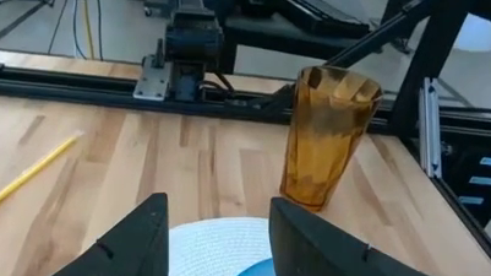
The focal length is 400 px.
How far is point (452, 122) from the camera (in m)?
0.68
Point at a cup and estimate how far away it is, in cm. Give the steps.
Location: (311, 151)
Opposite edges: (291, 120), (353, 151)
Apparent span = √((353 - 291)² + (151 - 120)²) = 69 px
Real span ≈ 7.4 cm
Distance = focal length · real span / apparent span = 400 · 7.4 / 69 = 42.9 cm
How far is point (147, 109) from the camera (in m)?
0.65
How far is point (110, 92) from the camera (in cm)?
65.2
